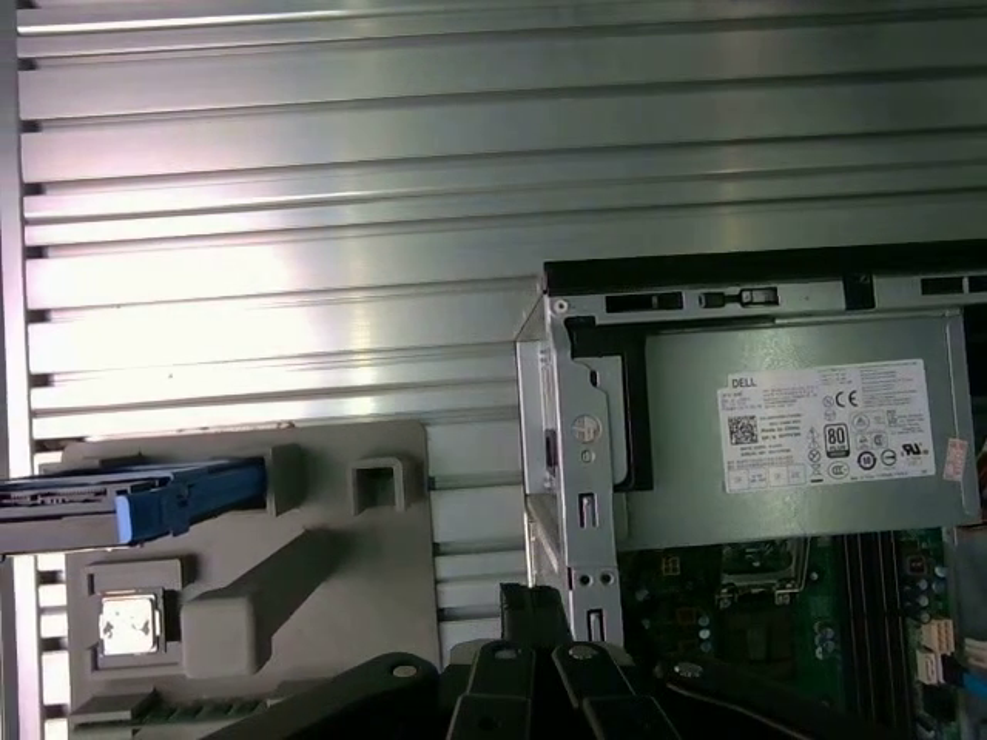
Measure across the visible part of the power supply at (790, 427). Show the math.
Real span ~ 7.7 cm
Endpoints: (782, 321), (799, 535)
Apparent span = sqrt((799 - 782)**2 + (535 - 321)**2) = 215 px
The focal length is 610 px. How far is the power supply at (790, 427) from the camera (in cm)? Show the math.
Distance = focal length * real span / apparent span = 610 * 7.7 / 215 = 21.8 cm
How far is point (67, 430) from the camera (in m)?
0.370
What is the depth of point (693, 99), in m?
0.388
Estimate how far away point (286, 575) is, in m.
0.286
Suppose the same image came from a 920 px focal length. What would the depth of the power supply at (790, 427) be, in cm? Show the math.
Distance = focal length * real span / apparent span = 920 * 7.7 / 215 = 32.9 cm
